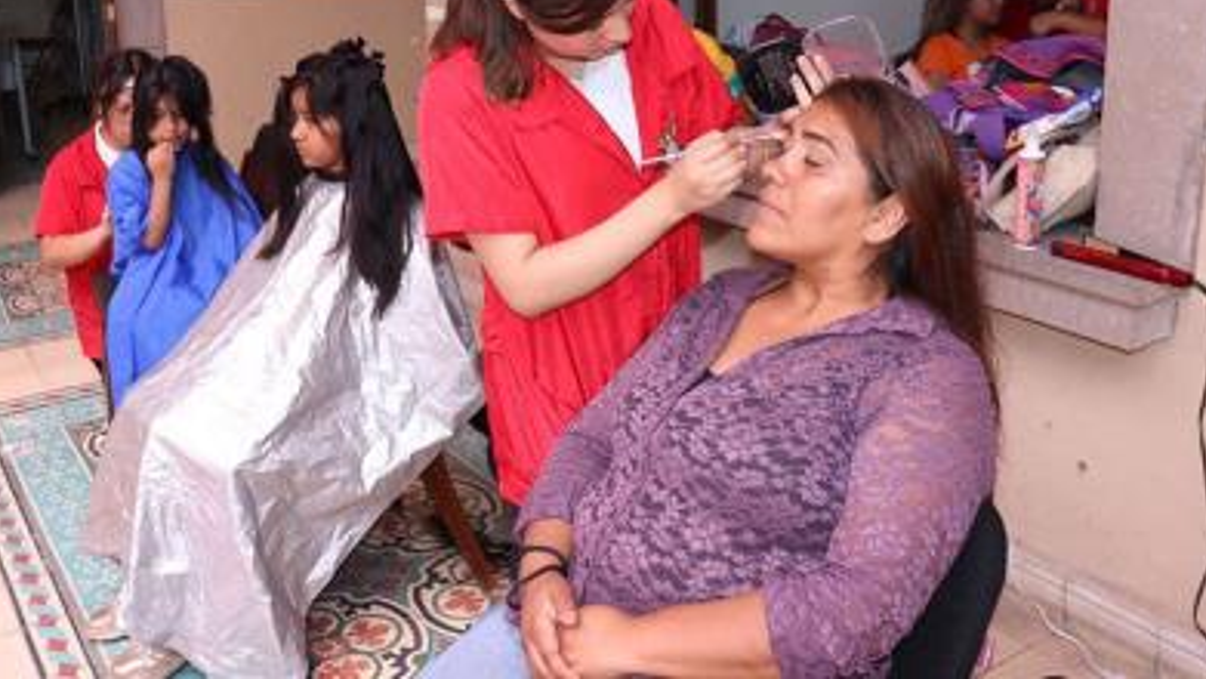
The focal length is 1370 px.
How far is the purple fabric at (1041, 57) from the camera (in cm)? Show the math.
Edges: (992, 61), (1105, 49)
True size ~ 21.6 cm
Size in the image = sqrt((1105 - 992)**2 + (61 - 49)**2) = 114 px
Distance from the camera = focal length * true size / size in the image = 1370 * 21.6 / 114 = 259.6 cm
